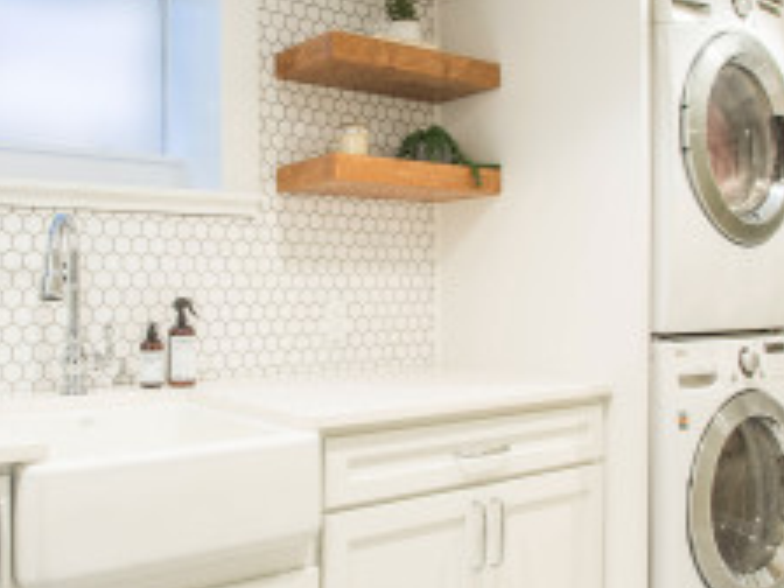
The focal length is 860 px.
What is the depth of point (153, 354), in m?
2.287
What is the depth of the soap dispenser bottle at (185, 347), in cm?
231.8
